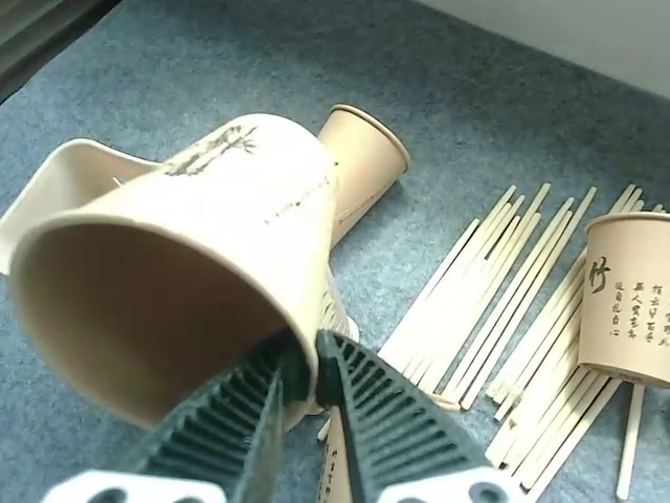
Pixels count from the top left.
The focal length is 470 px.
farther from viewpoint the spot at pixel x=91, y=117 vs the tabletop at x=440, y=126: the spot at pixel x=91, y=117
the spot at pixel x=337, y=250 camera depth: 35cm
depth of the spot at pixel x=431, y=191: 36cm
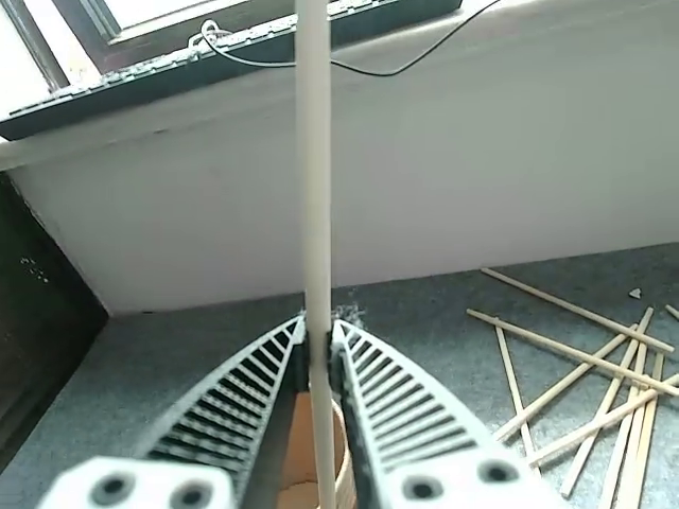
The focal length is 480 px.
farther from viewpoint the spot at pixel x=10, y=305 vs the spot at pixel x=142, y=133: the spot at pixel x=10, y=305
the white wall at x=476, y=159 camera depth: 46cm
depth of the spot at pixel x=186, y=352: 55cm
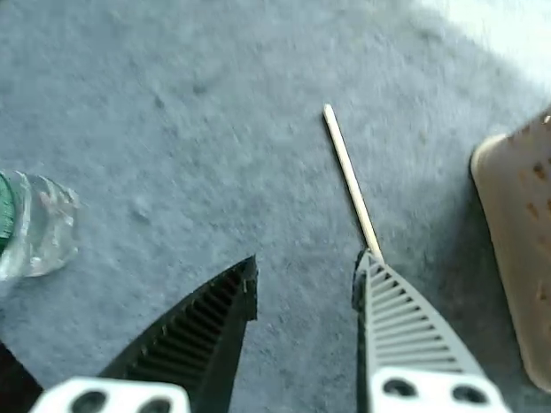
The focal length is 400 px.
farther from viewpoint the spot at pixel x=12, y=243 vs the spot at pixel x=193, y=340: the spot at pixel x=12, y=243
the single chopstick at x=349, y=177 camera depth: 23cm
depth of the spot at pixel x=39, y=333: 25cm
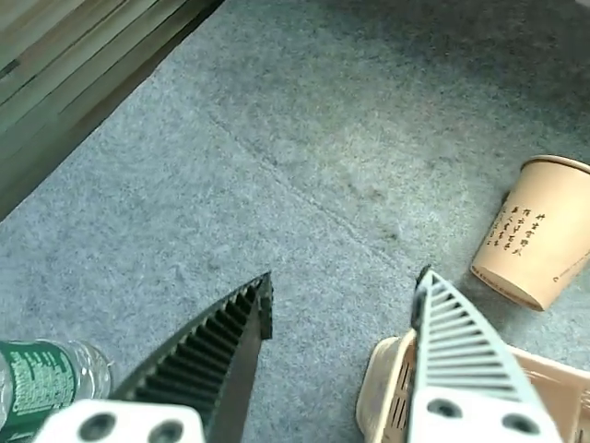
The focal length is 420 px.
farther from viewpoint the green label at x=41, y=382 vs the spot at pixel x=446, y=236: the spot at pixel x=446, y=236
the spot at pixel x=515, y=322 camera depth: 31cm
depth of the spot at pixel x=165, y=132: 39cm
